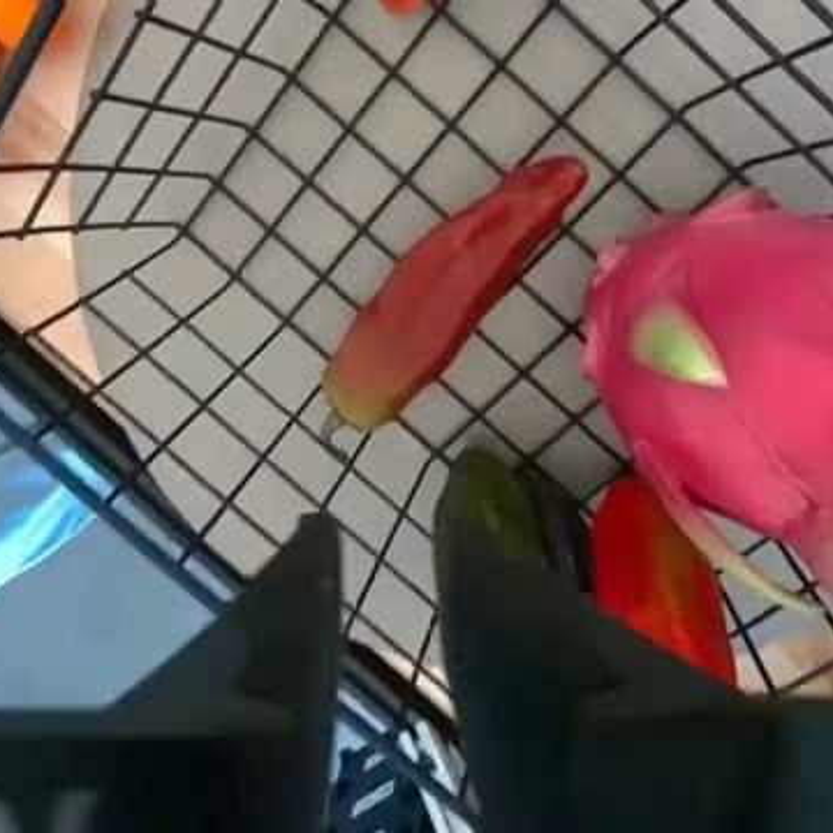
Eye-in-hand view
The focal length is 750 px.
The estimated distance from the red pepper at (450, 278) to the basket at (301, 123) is 3.4 inches.
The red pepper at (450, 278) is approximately 1.4 inches in width.
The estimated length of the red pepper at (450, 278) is 5.4 inches.
